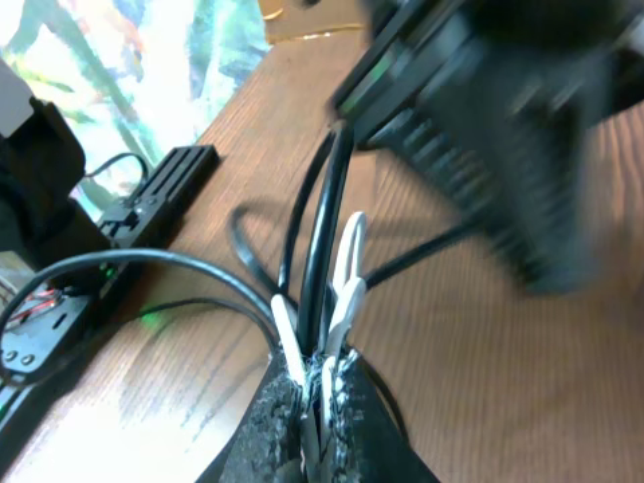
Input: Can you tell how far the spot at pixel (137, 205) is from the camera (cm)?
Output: The spot at pixel (137, 205) sits about 43.7 cm away.
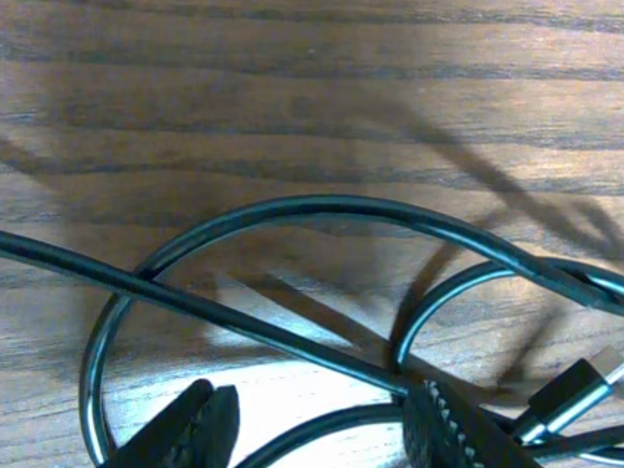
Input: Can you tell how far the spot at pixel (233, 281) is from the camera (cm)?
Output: The spot at pixel (233, 281) sits about 11.2 cm away.
